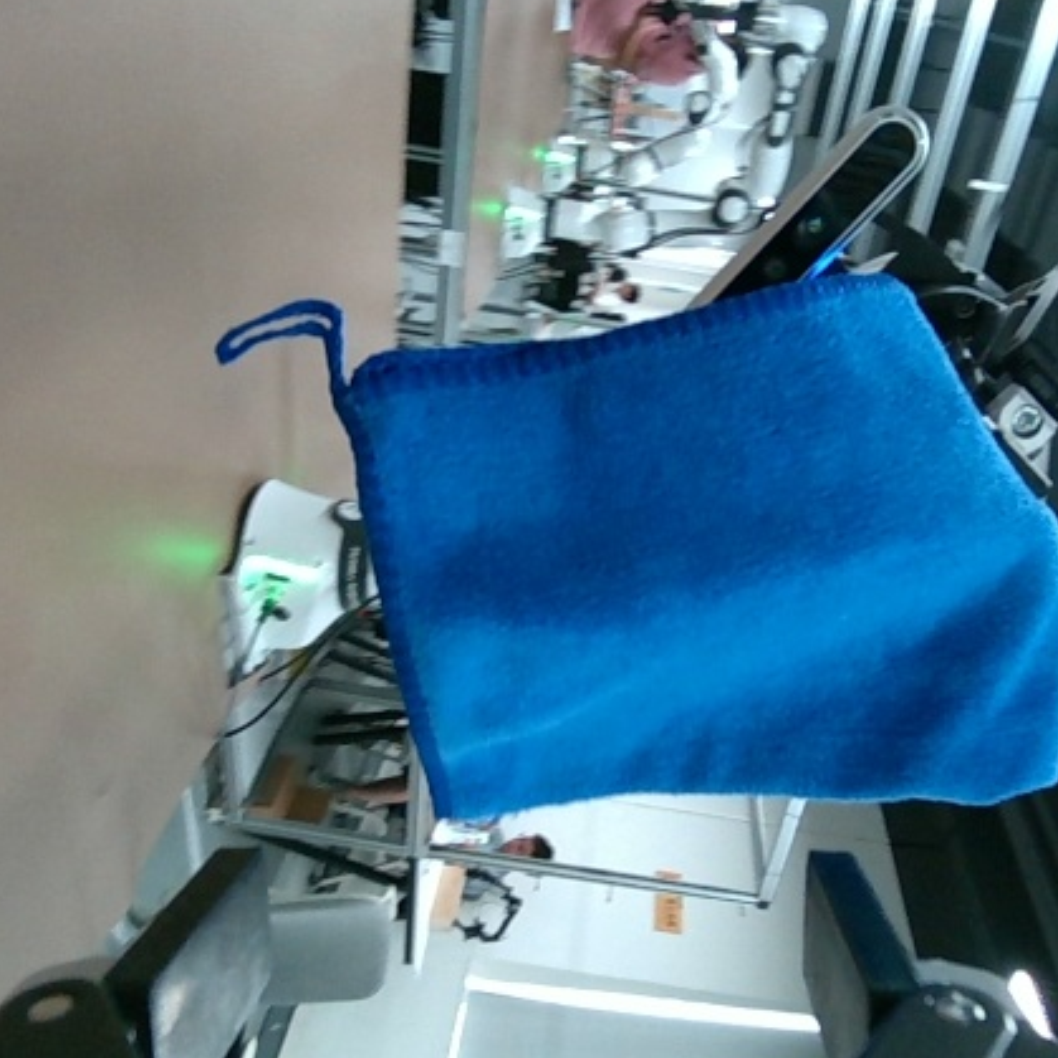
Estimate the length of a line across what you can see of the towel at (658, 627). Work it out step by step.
Physical span ≈ 13.5 cm
Endpoints: (638, 325), (669, 793)
Span in pixels = √((669 - 638)² + (793 - 325)²) = 469 px
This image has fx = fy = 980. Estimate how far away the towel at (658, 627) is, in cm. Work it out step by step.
Distance = focal length × physical span / span in pixels = 980 × 13.5 / 469 = 28.2 cm
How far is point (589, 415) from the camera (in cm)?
27.3
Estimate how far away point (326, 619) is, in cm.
111.2
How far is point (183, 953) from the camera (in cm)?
12.1
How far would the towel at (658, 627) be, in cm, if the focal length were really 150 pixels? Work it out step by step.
Distance = focal length × physical span / span in pixels = 150 × 13.5 / 469 = 4.3 cm
